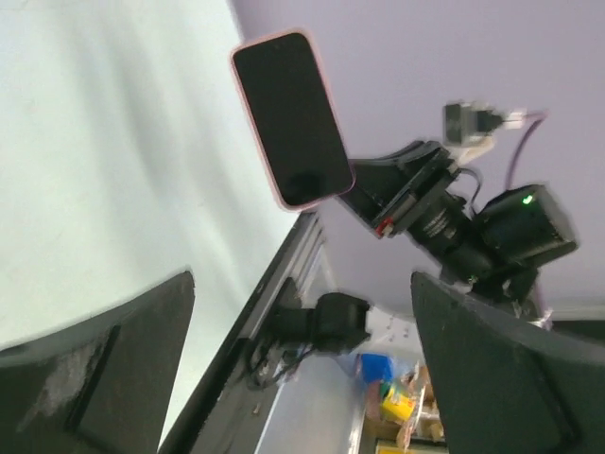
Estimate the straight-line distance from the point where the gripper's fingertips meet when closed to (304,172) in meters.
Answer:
0.18

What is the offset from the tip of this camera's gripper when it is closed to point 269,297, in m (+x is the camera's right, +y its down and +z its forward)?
(-0.056, 0.091, 0.446)

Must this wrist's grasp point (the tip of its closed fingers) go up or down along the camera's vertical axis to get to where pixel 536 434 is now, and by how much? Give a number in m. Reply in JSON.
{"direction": "down", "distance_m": 0.022}

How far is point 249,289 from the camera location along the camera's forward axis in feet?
1.81

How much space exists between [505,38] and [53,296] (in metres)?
0.69

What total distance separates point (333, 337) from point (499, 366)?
46.1 cm

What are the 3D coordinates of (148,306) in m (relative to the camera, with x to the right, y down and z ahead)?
(-0.045, 0.022, 0.106)

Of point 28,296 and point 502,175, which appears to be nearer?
point 28,296

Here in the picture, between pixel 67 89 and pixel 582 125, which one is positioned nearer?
pixel 67 89

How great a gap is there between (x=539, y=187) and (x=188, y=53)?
1.418 feet

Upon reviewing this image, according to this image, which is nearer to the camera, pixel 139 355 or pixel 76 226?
pixel 139 355

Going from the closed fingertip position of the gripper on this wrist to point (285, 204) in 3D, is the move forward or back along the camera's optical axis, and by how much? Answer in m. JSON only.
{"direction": "forward", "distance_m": 0.177}

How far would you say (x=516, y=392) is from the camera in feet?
0.24

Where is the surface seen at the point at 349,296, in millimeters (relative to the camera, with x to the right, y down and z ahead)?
(65, 100, 554)

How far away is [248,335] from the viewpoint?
1.733 feet

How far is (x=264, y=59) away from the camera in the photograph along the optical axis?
0.978 feet

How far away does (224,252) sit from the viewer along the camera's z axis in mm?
505

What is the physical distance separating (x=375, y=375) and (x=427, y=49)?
82.1cm

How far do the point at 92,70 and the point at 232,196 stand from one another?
24.0 centimetres

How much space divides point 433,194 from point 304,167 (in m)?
0.12

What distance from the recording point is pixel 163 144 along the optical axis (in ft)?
1.36

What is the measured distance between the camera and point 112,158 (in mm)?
349

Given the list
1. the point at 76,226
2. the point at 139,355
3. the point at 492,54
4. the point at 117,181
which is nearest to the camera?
the point at 139,355

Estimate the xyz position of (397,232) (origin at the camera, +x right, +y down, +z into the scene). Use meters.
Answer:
(0.083, 0.002, 0.333)

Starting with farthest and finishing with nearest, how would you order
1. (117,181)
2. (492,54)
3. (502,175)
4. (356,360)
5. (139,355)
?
(356,360) → (502,175) → (492,54) → (117,181) → (139,355)

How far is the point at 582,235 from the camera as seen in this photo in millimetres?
706

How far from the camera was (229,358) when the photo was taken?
488mm
